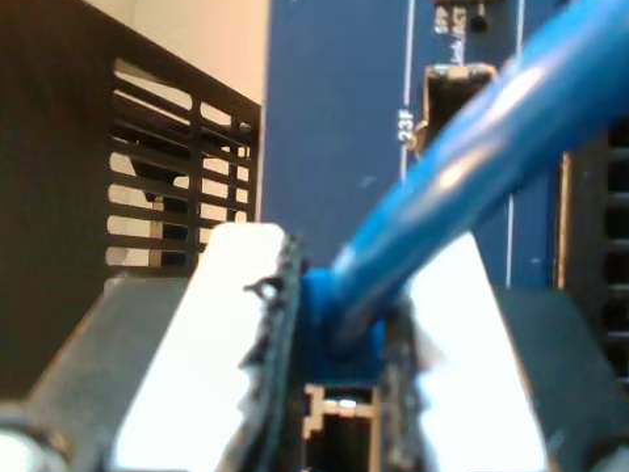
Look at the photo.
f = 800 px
The depth at the spot at x=516, y=403 is 0.07m.
The spot at x=627, y=325 appears at a camera distance of 0.11m.
A straight line from the spot at x=133, y=334 to the spot at x=45, y=30 would be 0.28m long.
Of the pair the spot at x=397, y=151 and the spot at x=45, y=30, the one farther out is the spot at x=45, y=30.
